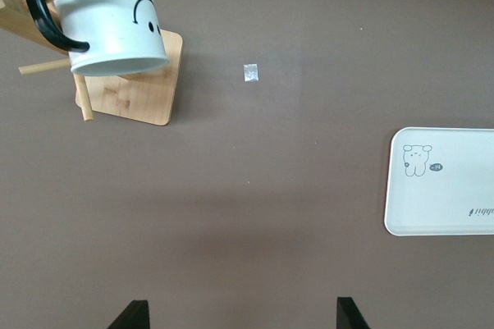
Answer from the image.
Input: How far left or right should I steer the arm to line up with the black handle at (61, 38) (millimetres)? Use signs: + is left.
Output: 161
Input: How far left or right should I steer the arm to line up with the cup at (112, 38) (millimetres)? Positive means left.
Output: 127
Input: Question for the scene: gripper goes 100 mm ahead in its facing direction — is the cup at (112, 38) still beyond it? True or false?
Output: true
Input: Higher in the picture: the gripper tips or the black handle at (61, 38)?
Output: the black handle at (61, 38)
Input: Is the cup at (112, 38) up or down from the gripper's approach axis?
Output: up
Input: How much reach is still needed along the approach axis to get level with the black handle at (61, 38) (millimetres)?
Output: 116
